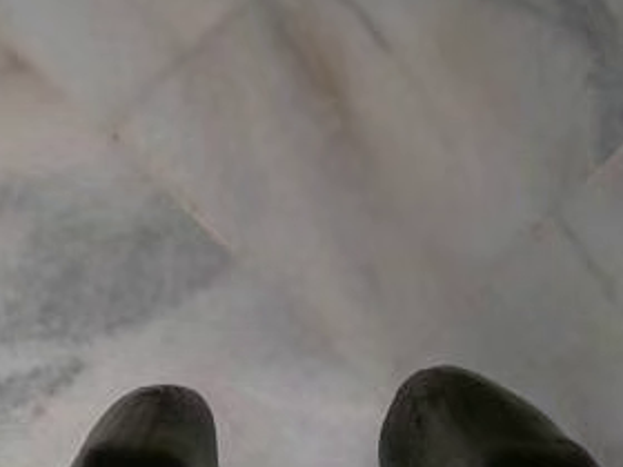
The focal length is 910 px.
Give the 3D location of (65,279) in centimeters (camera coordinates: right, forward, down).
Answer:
(-18.1, 65.7, 3.4)

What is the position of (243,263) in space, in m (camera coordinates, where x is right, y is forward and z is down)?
(-0.051, 0.678, 0.024)

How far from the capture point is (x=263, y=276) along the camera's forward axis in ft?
2.226

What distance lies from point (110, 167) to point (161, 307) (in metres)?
0.113

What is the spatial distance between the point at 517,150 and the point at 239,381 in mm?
281

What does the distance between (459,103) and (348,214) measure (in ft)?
0.411

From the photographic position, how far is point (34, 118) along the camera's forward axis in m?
0.679

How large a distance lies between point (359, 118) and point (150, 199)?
6.77 inches

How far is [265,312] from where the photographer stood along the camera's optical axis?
673 mm

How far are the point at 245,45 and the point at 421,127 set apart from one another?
149 mm

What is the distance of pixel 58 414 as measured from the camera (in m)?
0.636

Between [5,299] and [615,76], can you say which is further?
[615,76]

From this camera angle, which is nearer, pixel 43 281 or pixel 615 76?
pixel 43 281

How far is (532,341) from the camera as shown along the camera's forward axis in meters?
0.698

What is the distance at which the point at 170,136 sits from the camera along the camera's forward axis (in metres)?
0.691

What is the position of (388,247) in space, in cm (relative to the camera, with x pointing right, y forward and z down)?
(5.8, 69.7, 1.3)

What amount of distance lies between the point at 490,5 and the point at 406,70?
8.7 cm

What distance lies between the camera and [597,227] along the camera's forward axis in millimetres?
723

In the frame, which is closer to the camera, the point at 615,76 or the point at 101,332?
the point at 101,332

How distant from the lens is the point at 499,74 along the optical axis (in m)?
0.738

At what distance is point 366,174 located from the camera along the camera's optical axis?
706mm
